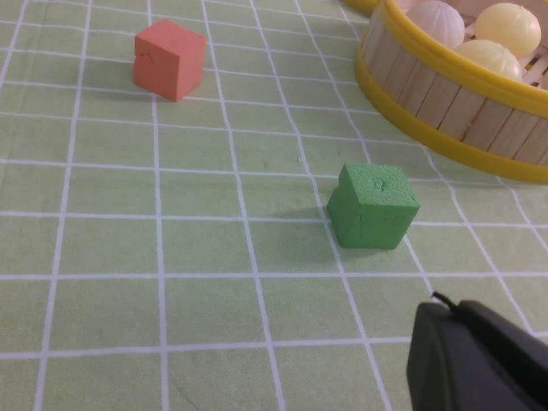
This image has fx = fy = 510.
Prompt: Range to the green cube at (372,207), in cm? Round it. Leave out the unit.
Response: 27

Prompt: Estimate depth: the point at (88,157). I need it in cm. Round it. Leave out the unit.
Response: 28

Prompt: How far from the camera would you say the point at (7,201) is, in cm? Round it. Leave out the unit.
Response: 25

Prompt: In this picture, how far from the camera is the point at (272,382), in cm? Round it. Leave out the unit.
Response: 21

